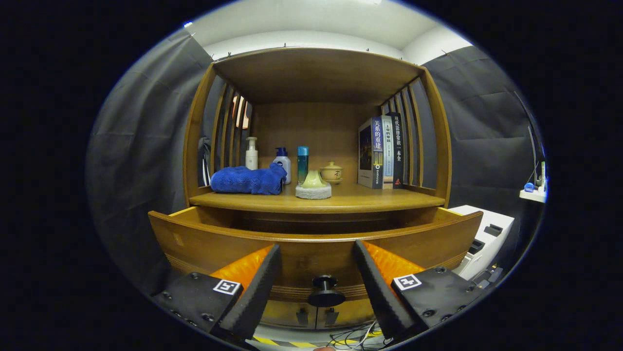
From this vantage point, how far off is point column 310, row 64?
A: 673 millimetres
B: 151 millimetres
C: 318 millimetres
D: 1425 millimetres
C
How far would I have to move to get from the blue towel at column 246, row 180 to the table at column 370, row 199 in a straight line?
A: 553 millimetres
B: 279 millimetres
B
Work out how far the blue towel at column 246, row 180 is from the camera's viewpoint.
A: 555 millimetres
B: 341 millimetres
B
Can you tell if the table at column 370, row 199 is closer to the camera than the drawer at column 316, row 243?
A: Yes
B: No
B
